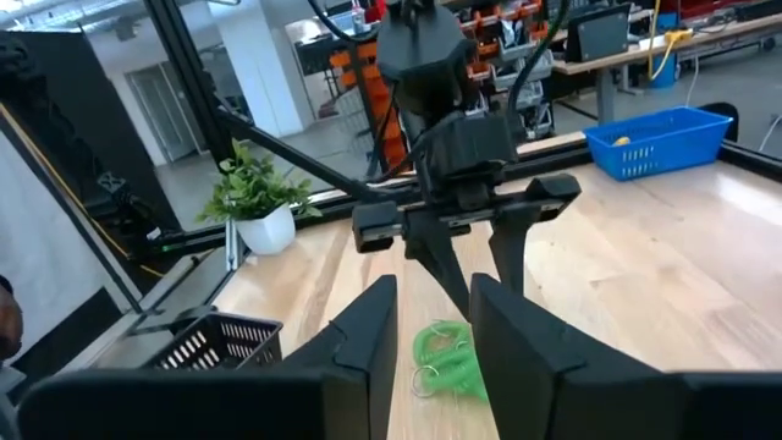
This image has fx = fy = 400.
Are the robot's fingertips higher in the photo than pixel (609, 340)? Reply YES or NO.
YES
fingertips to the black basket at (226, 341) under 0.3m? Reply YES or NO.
NO
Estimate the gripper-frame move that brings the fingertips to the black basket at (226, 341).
left by 0.183m; down by 0.203m; forward by 0.242m
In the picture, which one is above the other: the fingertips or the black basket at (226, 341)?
the fingertips
